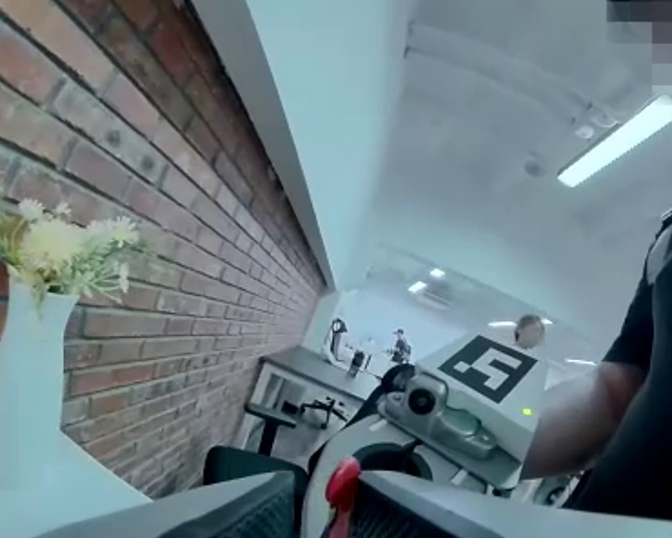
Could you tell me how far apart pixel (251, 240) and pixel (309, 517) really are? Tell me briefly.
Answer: They're about 91.6 cm apart.
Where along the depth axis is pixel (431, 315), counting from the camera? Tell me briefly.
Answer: I'd say 399.9 cm.
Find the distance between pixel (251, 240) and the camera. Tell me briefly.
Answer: Estimated at 93.9 cm.
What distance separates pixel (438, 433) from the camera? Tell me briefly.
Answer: 14.8 cm, roughly.
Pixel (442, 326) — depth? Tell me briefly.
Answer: It's 399.3 cm away.
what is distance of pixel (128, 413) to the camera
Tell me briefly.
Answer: Roughly 48.8 cm from the viewpoint.
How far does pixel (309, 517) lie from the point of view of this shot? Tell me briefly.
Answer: Depth: 9.4 cm.
